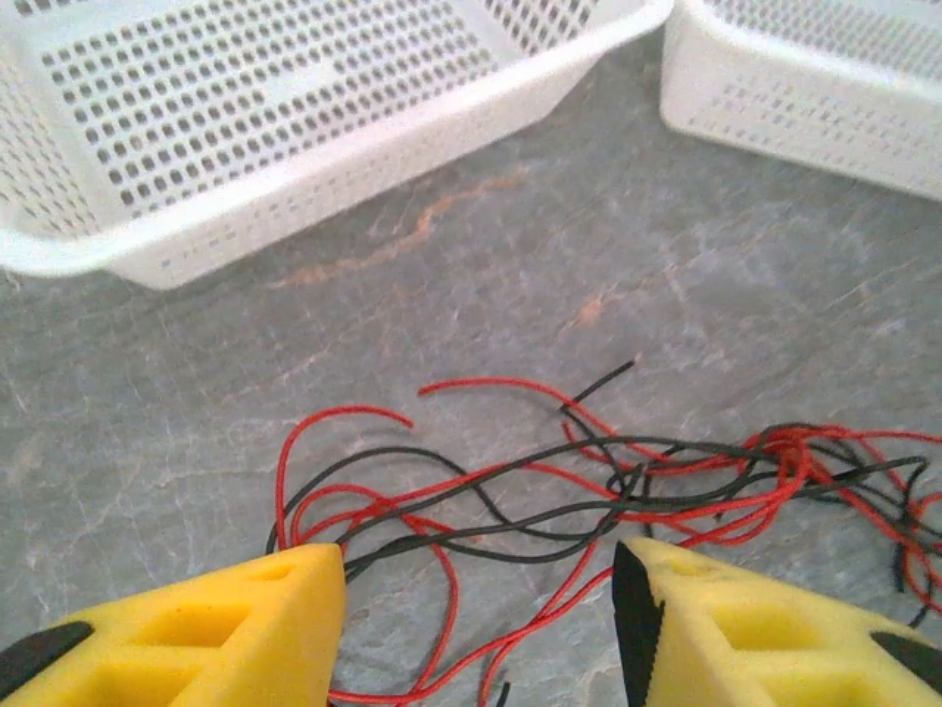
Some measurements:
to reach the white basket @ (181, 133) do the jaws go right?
no
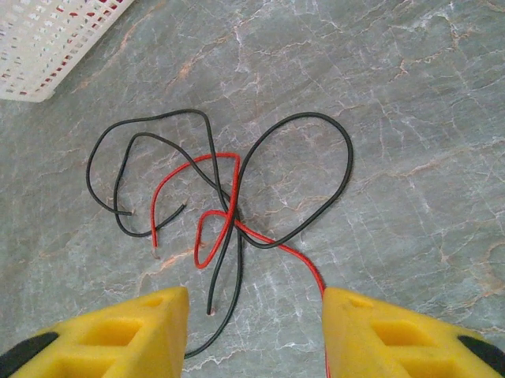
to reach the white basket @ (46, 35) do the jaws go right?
no
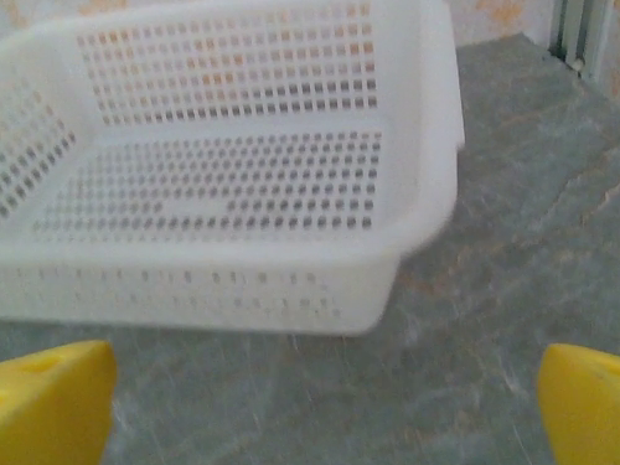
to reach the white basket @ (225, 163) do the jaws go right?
no
